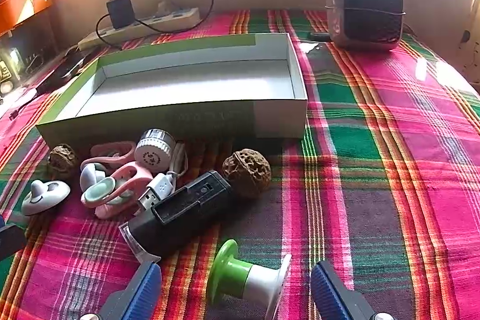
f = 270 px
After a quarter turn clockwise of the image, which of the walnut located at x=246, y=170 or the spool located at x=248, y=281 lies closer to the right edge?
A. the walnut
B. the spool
A.
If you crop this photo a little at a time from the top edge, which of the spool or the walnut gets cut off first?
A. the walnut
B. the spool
A.
